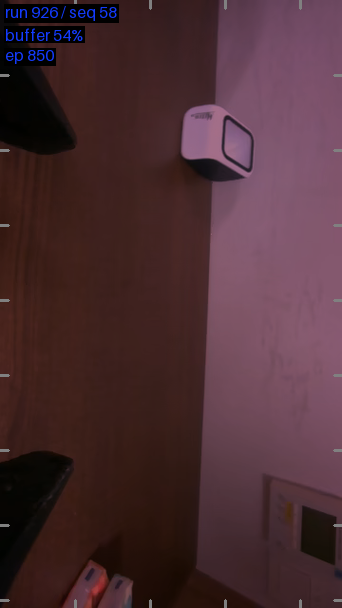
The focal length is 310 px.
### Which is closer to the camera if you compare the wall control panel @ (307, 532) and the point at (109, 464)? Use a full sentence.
In this photo, of the wall control panel @ (307, 532) and the point at (109, 464), the one closer to the camera is the point at (109, 464).

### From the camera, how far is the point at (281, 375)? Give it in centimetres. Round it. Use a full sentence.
Along the camera's viewing axis, the point at (281, 375) is 57 cm out.

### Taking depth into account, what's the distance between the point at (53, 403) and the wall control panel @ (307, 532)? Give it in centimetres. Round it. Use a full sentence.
The vector from the point at (53, 403) to the wall control panel @ (307, 532) has a length of 54 cm.

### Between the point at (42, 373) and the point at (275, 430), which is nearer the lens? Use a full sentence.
The point at (275, 430) and the point at (42, 373) differ in depth, and the closer of them is the point at (42, 373).

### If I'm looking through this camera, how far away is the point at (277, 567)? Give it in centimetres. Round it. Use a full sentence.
Looking through the camera, the point at (277, 567) is about 58 cm away.

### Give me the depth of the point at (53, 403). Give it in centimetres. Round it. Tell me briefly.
The camera depth at the point at (53, 403) is 31 cm.

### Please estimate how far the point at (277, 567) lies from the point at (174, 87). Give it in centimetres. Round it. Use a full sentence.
The point at (174, 87) lies at a distance from the point at (277, 567) of about 87 cm.

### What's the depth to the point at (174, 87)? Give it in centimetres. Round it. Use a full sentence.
In this image, the depth of the point at (174, 87) is roughly 48 cm.

